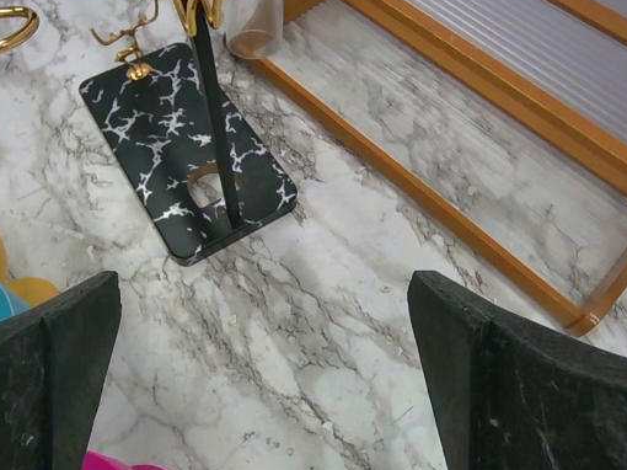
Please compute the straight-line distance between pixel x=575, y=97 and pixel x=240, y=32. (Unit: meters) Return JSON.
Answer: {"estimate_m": 0.367}
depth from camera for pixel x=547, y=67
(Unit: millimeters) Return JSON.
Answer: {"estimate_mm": 416}
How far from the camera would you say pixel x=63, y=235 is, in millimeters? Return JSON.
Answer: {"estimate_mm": 468}
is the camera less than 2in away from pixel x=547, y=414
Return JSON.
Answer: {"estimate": false}
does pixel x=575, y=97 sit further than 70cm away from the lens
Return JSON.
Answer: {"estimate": false}
